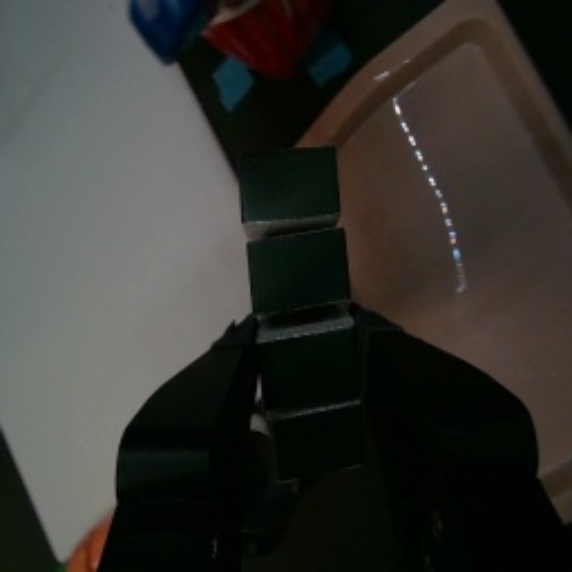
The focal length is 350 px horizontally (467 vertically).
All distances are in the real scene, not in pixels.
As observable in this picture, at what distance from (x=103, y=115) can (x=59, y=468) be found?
223 millimetres

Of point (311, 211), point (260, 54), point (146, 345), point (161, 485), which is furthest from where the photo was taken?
point (146, 345)

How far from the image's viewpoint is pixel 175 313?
25.9 cm

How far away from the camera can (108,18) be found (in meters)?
0.264

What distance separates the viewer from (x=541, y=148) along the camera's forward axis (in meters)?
0.194

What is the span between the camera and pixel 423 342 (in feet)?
0.340

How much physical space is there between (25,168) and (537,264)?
37.9 cm

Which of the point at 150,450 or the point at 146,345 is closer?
the point at 150,450

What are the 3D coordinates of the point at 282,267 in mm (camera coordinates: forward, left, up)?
(119, 2, 5)

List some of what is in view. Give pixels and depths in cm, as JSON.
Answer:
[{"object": "sushi roll", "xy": [298, 269], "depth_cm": 11.9}, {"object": "pink tray", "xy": [459, 179], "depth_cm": 20.7}]

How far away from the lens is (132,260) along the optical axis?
0.875 feet

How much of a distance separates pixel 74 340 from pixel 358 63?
0.267 metres

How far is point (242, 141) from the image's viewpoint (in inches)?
9.49

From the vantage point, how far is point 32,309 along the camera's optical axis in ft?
0.962

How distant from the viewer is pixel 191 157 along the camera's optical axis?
0.251 meters

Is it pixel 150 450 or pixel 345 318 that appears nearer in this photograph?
pixel 150 450

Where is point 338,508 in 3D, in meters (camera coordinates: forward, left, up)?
(0.233, -0.034, -0.111)

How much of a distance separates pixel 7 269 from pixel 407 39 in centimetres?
34.0
